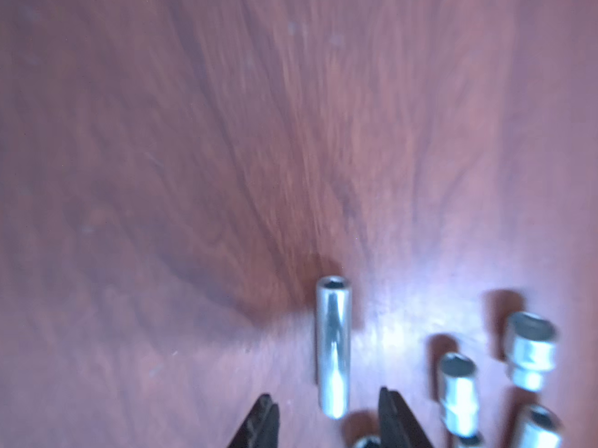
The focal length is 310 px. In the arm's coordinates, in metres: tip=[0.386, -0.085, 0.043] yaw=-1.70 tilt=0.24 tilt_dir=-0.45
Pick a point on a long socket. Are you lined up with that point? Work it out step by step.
Long socket: pixel (332, 344)
Going straight down, the gripper lands at: (330, 369)
Offset right in the image: about 0.001 m
Offset up in the image: about 0.009 m
Image right, in the arm's axes = (cos(yaw), sin(yaw)) = (cos(-1.70), sin(-1.70)) = (-0.129, -0.992)
Image up, in the arm's axes = (-sin(yaw), cos(yaw)) = (0.992, -0.129)
Move = offset right * image right + offset up * image up = 0.001 * (-0.129, -0.992) + 0.009 * (0.992, -0.129) = (0.009, -0.002) m
Goal = tip + move = (0.386, -0.085) + (0.009, -0.002) = (0.395, -0.087) m
Distance to move = sqrt(0.009^2 + (-0.002)^2) = 0.009 m
Lined up (within 0.02 m)? 0.009 < 0.02, so yes
